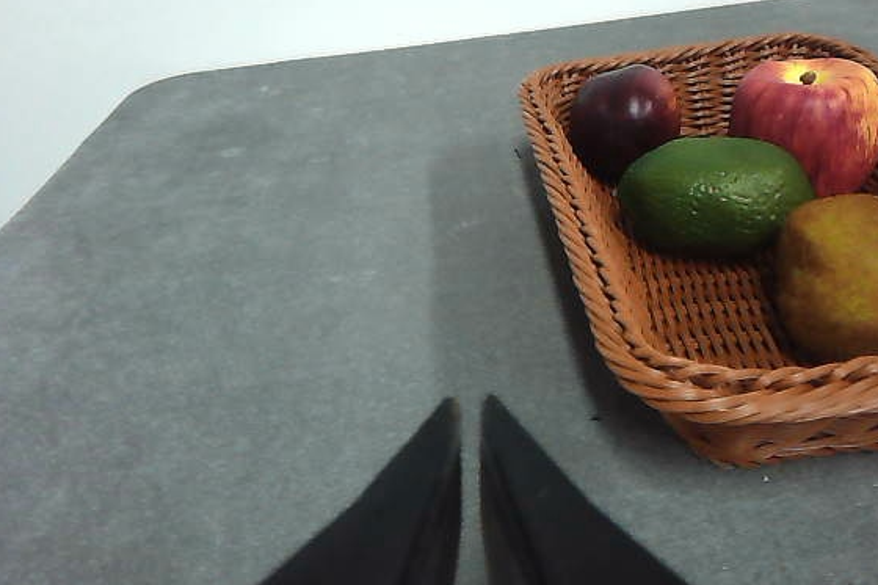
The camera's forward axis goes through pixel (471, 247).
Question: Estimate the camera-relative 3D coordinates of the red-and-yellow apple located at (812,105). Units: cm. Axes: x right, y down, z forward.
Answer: (15.5, -6.4, 32.6)

